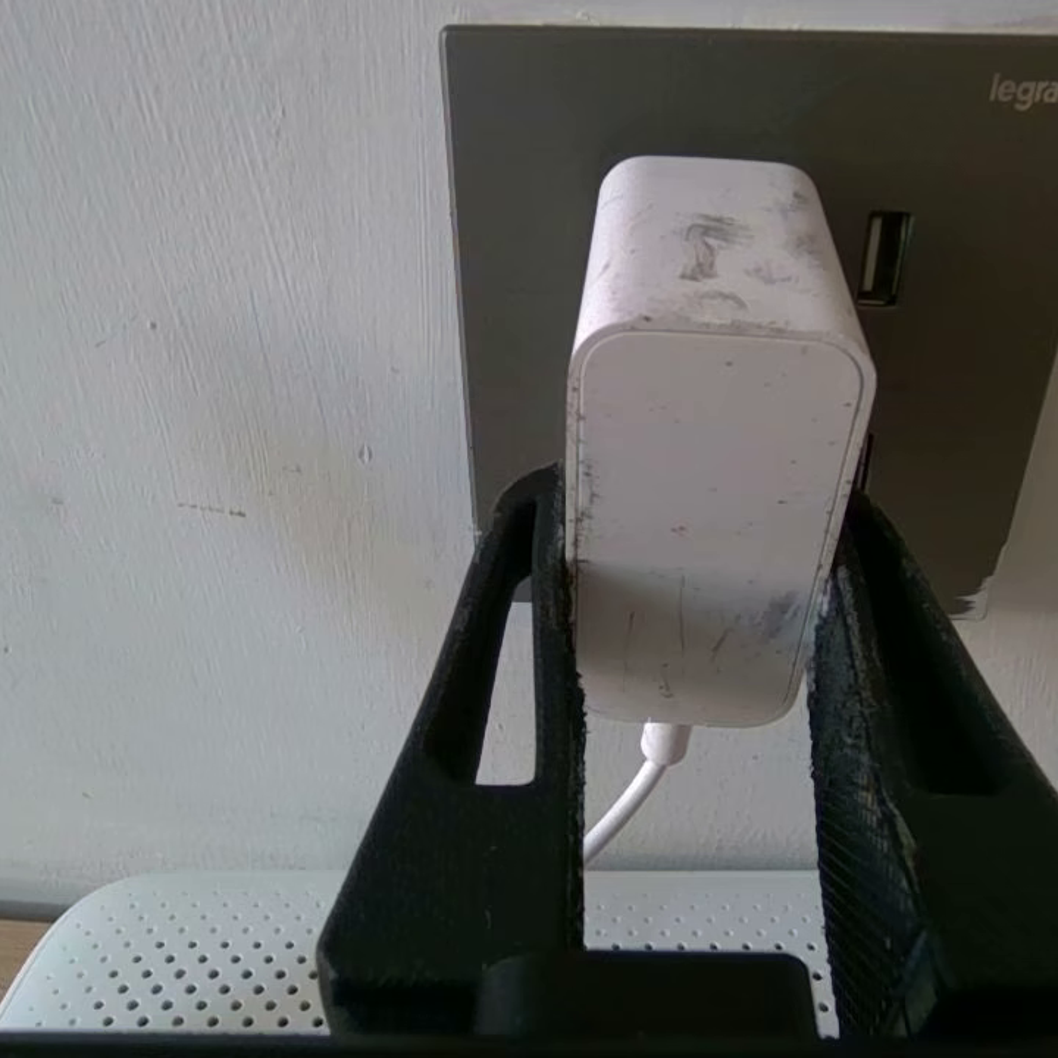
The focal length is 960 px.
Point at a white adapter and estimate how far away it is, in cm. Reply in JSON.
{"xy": [720, 372], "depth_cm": 9.7}
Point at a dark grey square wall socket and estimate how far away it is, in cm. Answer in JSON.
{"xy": [942, 130], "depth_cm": 13.0}
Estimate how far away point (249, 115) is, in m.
0.148
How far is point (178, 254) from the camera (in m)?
0.160
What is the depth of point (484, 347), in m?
0.151
